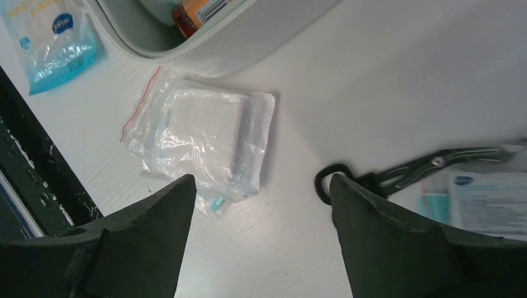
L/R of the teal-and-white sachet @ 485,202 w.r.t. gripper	Right.
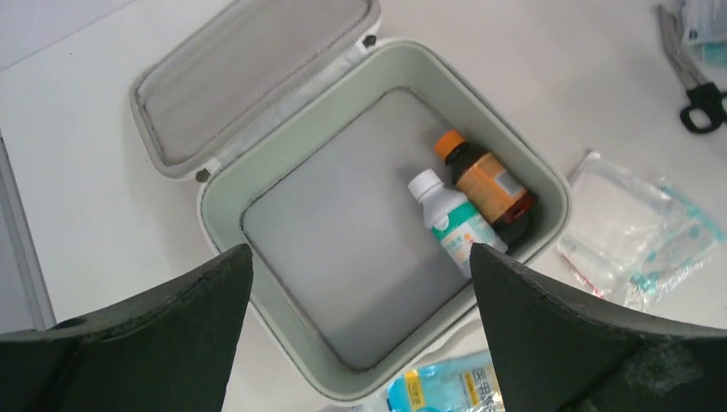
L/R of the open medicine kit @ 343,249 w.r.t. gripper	Left.
